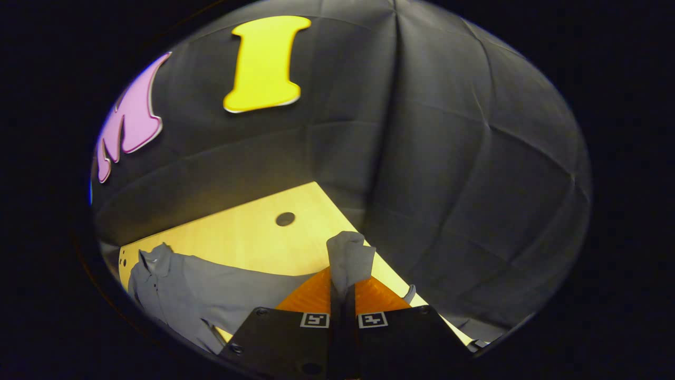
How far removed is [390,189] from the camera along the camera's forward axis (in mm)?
565

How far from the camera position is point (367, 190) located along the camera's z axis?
64.5cm

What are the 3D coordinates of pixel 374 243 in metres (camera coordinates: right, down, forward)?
(0.160, 0.248, 0.711)

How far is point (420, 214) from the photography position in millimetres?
524

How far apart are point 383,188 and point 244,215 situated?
0.478 m

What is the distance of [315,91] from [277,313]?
1.560 ft

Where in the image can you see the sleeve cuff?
(347, 255)

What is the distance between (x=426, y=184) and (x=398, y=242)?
295 mm

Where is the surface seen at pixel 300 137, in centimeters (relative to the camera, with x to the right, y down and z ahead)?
(-10.5, -17.9, 43.8)

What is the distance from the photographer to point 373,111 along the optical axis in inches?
18.34

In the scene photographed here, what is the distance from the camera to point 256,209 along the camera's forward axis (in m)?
0.495

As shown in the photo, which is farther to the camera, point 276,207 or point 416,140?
point 276,207

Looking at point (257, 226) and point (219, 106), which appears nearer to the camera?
point (219, 106)

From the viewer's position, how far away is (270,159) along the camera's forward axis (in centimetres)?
43.6

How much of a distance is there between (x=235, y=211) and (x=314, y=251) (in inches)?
12.55

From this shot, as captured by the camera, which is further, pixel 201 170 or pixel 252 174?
pixel 252 174

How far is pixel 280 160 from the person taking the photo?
45.7 cm

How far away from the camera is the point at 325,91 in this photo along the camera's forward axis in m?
0.371
